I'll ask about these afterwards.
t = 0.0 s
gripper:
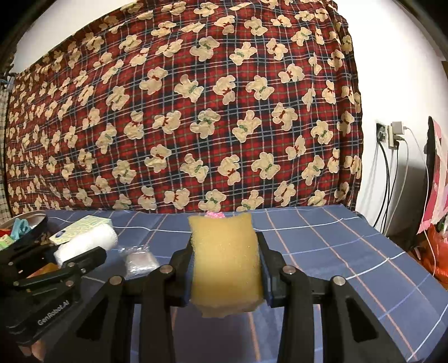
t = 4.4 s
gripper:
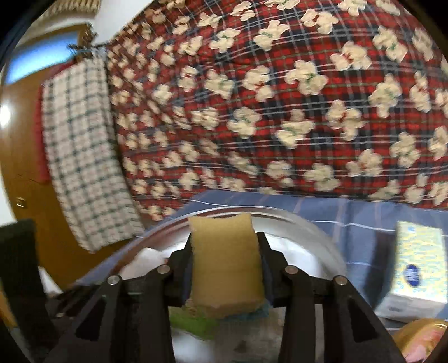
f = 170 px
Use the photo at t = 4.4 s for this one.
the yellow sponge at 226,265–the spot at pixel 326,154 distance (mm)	303
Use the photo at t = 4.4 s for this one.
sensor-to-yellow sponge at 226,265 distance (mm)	89
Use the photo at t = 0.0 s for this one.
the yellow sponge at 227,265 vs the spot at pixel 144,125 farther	spot at pixel 144,125
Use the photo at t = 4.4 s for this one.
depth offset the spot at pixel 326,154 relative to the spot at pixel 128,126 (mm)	-342
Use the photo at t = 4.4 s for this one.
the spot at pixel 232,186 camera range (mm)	501
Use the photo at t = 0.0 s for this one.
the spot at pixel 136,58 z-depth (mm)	320
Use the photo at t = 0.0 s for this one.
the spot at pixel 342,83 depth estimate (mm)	354
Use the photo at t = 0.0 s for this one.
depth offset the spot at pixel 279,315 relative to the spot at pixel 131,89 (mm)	-181
